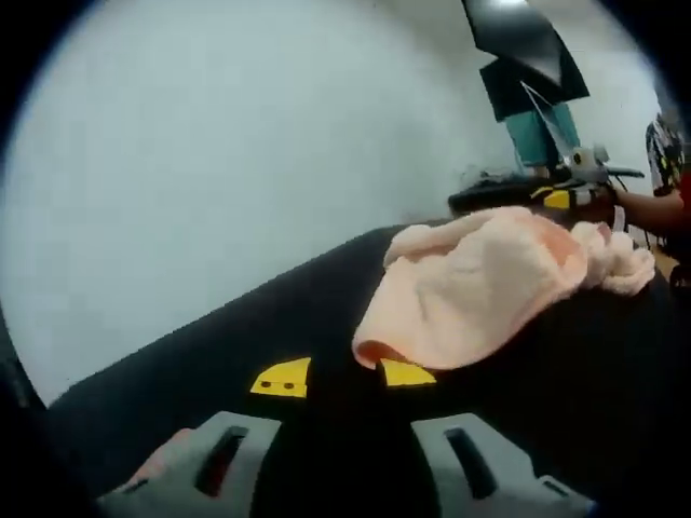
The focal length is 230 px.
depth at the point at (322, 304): 28.3 centimetres.
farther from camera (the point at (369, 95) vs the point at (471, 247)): The point at (369, 95).
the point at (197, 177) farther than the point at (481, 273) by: 25.5 centimetres.
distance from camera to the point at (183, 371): 19.4 centimetres.
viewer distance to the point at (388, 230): 65.0 centimetres.
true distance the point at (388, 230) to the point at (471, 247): 50.0 centimetres.
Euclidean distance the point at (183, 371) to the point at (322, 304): 20.3 centimetres.
